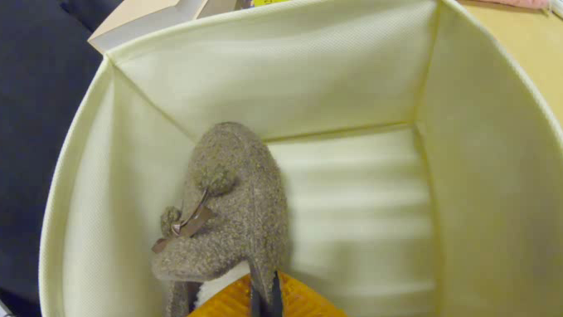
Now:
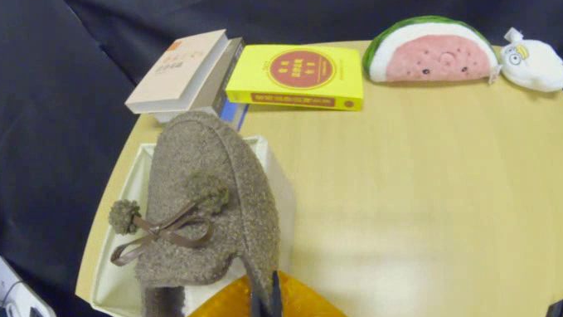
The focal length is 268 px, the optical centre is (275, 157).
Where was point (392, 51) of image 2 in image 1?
out of view
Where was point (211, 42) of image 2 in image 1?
out of view
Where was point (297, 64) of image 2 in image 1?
out of view
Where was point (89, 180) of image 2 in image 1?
hidden
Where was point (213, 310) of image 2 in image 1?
on the gripper
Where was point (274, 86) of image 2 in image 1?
out of view
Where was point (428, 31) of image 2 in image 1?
out of view
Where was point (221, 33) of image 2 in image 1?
out of view
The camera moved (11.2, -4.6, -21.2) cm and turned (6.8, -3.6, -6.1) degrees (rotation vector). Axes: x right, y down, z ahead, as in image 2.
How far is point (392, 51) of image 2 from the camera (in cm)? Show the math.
Match in image 1: out of view, so can't triangulate
Estimated depth: about 44.8 cm
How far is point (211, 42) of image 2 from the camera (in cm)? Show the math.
Match in image 1: out of view, so can't triangulate
Estimated depth: about 59.1 cm
